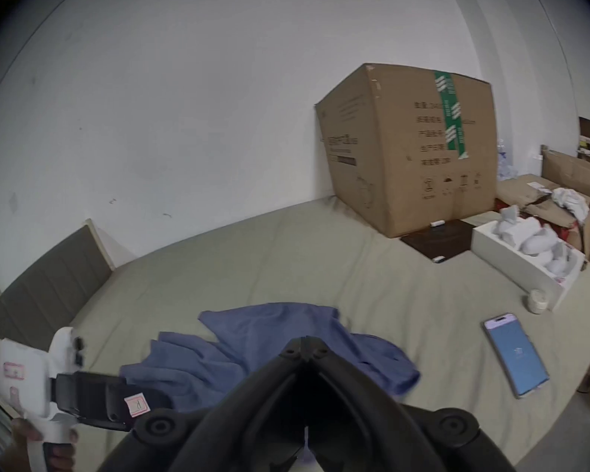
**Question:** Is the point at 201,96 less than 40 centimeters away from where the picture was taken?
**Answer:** no

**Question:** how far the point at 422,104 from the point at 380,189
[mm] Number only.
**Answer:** 286

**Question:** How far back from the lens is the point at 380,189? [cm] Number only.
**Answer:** 57.9

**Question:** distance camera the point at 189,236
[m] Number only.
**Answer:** 1.147

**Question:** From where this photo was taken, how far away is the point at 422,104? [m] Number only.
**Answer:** 0.446

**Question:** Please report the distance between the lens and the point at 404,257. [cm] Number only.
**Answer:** 49.1

